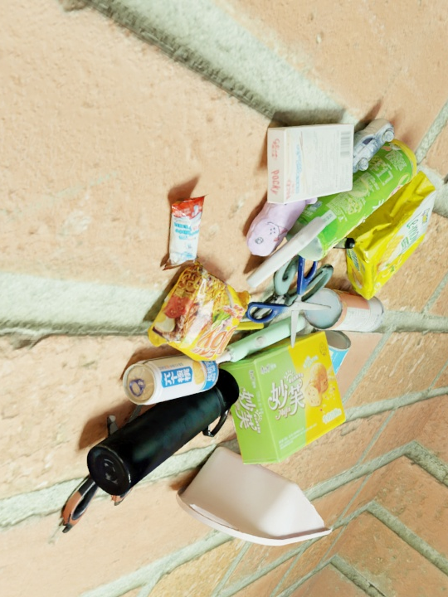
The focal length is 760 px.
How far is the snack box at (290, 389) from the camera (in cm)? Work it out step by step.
Opposite edges: (269, 347), (295, 452)
Actual span parallel to the image plane ≈ 16.8 cm
Apparent span = √((295 − 269)² + (452 − 347)²) = 108 px
Depth = focal length × actual span / apparent span = 760 × 16.8 / 108 = 118.2 cm
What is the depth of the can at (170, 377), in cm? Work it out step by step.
Opposite edges: (123, 388), (217, 365)
Actual span parallel to the image plane ≈ 12.1 cm
Apparent span = √((217 − 123)² + (388 − 365)²) = 97 px
Depth = focal length × actual span / apparent span = 760 × 12.1 / 97 = 94.8 cm
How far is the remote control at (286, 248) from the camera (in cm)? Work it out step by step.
Opposite edges: (248, 285), (331, 214)
Actual span parallel to the image plane ≈ 14.0 cm
Apparent span = √((331 − 248)² + (285 − 214)²) = 109 px
Depth = focal length × actual span / apparent span = 760 × 14.0 / 109 = 97.6 cm
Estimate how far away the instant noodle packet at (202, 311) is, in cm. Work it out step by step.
Opposite edges: (203, 266), (154, 345)
Actual span parallel to the image plane ≈ 11.2 cm
Apparent span = √((203 − 154)² + (345 − 266)²) = 93 px
Depth = focal length × actual span / apparent span = 760 × 11.2 / 93 = 91.5 cm
